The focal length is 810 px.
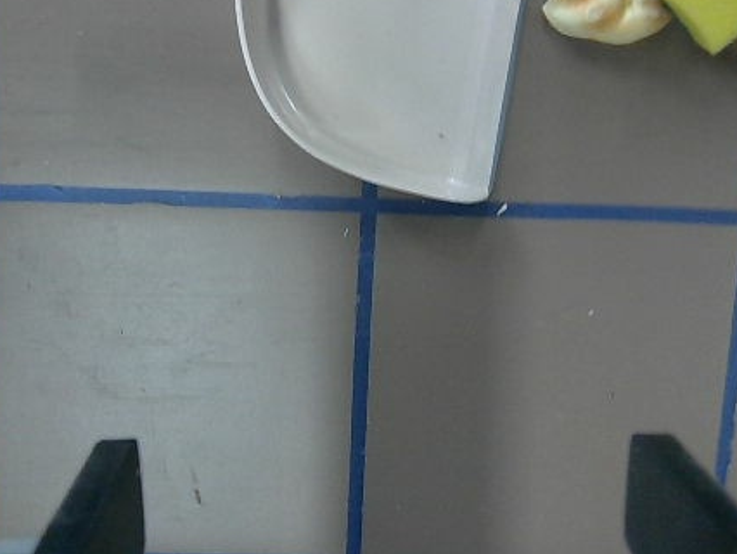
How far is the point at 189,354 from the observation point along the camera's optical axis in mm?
505

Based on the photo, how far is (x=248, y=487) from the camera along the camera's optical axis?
20.61 inches

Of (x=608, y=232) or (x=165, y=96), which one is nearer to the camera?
(x=165, y=96)

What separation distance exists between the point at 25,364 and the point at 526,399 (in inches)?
12.53

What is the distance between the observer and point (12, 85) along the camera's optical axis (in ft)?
1.540

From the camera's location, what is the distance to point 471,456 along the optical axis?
1.744 feet

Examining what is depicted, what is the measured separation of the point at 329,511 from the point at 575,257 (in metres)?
0.227

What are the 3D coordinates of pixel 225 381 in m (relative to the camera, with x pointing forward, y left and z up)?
(0.510, 0.090, -0.066)

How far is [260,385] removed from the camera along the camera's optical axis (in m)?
0.512

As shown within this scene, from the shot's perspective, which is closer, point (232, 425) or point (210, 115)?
point (210, 115)

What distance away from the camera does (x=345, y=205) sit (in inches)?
19.57

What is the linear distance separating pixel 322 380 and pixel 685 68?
11.59 inches

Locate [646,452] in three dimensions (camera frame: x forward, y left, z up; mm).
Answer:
(140, -47, -29)

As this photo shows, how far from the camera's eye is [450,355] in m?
0.519

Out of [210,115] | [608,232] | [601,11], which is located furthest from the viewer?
[608,232]

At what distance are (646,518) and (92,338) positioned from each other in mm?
421

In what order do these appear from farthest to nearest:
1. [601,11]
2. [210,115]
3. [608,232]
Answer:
[608,232], [210,115], [601,11]

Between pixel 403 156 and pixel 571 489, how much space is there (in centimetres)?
24.4

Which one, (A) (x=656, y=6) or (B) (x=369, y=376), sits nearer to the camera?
(A) (x=656, y=6)

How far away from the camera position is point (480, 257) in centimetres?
51.0

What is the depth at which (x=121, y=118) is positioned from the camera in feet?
1.568

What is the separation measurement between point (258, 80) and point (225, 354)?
0.176m

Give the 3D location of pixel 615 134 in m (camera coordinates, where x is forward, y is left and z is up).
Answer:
(0.503, -0.151, 0.088)
